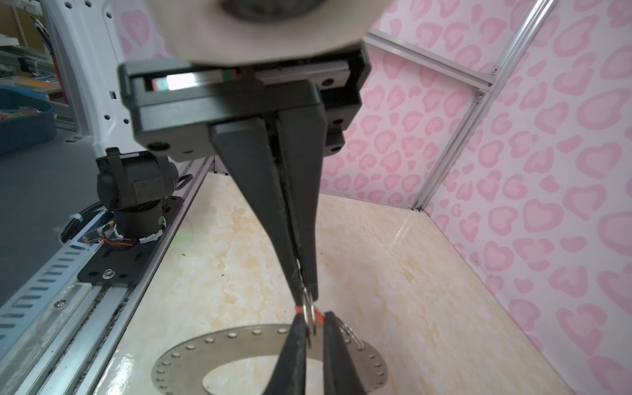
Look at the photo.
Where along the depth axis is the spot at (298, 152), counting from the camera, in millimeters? Roughly 90 mm from the viewpoint.
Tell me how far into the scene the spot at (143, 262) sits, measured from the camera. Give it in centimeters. About 33.8 cm.
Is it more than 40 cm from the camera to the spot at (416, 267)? yes
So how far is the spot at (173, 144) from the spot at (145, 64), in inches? 1.1 in
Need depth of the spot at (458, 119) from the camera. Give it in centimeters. Close to 68.9 cm.
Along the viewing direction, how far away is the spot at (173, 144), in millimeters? 86 mm.
